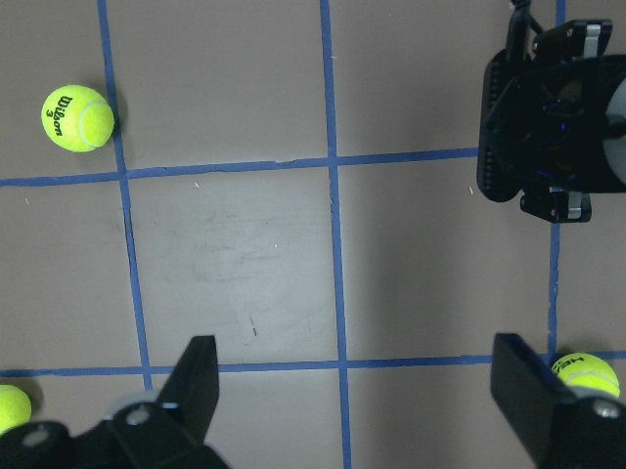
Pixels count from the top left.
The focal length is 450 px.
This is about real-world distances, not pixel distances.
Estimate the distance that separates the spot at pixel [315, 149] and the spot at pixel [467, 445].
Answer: 386 millimeters
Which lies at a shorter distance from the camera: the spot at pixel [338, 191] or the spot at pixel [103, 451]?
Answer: the spot at pixel [103, 451]
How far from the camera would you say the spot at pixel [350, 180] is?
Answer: 505 millimeters
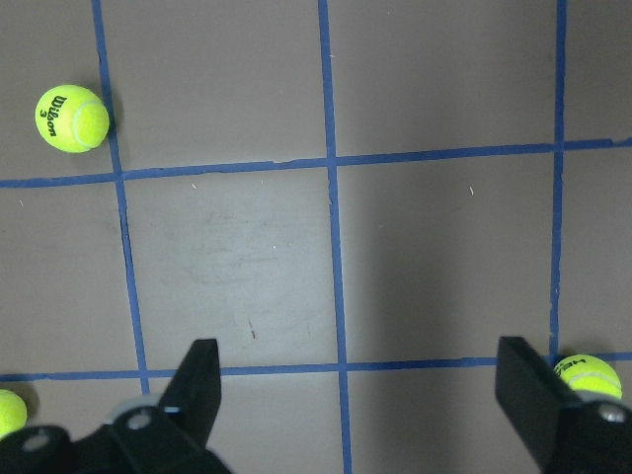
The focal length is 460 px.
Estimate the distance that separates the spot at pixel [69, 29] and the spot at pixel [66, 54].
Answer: 28 millimeters
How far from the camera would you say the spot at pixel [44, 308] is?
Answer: 541 millimeters
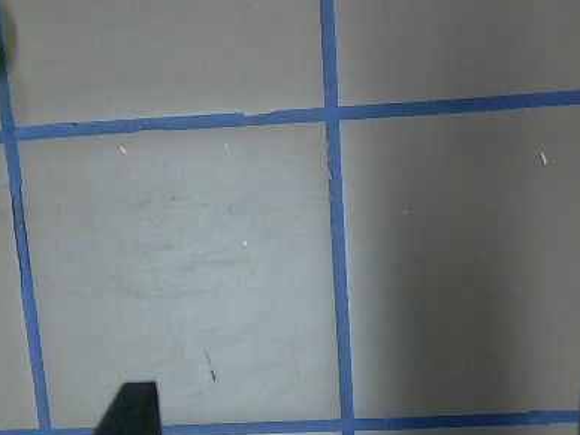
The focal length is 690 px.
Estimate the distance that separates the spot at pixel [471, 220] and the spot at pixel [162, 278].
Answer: 234 millimeters
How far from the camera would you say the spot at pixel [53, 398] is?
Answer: 544 millimeters
